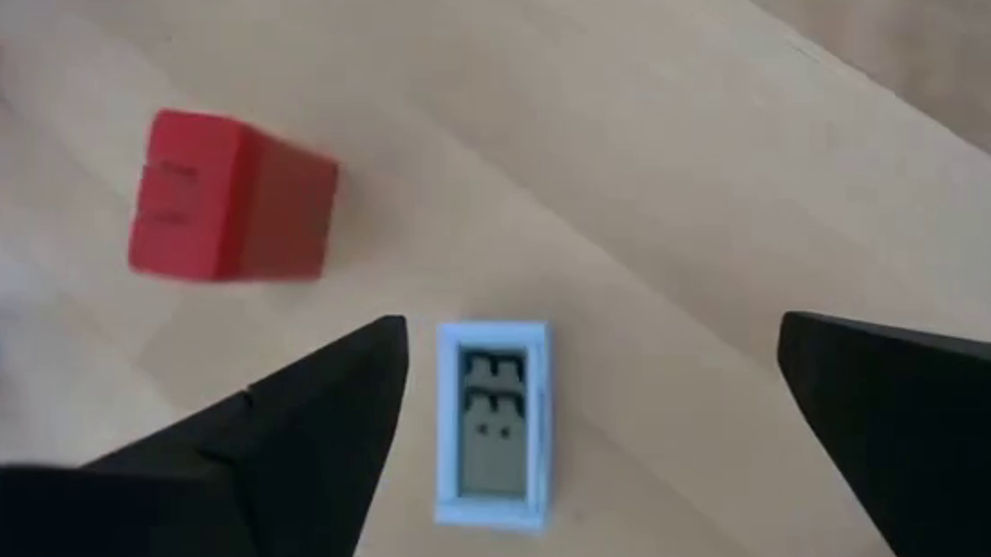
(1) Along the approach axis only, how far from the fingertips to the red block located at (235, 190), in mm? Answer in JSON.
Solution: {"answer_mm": 57}
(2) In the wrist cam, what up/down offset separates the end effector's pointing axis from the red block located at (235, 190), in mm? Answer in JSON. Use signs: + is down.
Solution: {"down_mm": -13}
